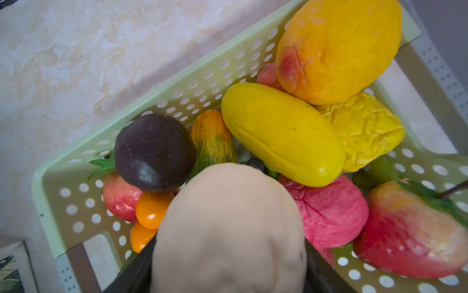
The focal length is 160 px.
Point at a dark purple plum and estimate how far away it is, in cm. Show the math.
Location: (154, 152)
Endpoints: (150, 114), (159, 191)
Size in pixels = √((159 − 150)² + (191 − 114)²) = 78 px
Actual size ≈ 5.3 cm
Distance from the camera = focal length × actual size ÷ size in pixels = 160 × 5.3 ÷ 78 = 10.9 cm
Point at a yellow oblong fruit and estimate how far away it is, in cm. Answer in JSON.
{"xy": [280, 134], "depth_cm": 11.3}
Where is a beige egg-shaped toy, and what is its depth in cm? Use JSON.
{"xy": [228, 215], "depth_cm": 6.6}
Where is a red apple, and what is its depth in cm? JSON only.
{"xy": [415, 233], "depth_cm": 10.0}
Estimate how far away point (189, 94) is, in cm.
14.2
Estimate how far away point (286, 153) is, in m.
0.112
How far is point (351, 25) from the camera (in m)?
0.091
